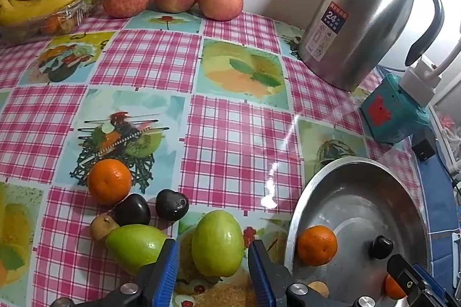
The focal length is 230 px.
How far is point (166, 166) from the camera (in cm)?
20.2
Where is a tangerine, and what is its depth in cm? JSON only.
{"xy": [316, 242], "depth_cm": 17.0}
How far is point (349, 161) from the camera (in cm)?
20.2
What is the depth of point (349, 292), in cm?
18.8
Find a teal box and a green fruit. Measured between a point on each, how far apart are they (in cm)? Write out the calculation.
Teal box: pixel (392, 114), depth ≈ 22.8 cm
Green fruit: pixel (218, 244), depth ≈ 15.3 cm
Difference in the image plane ≈ 27.2 cm
Depth difference = 22.8 - 15.3 = 7.5 cm
Straight-line distance = sqrt(difference in the image plane^2 + depth difference^2) = sqrt(27.2^2 + 7.5^2) = 28.2 cm
